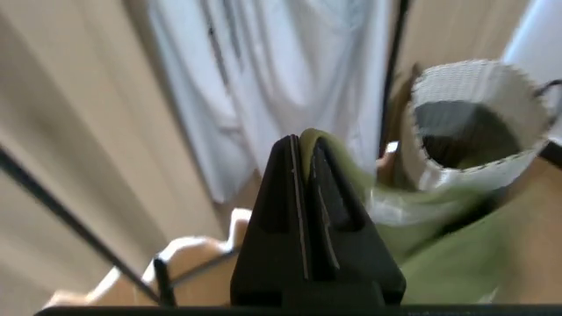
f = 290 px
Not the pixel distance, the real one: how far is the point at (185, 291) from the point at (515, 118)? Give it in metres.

The distance is about 1.134 metres.

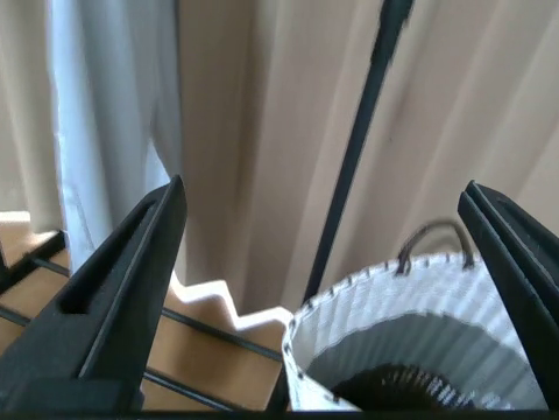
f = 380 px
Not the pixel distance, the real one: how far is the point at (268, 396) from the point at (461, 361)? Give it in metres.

The distance is about 0.384 metres.

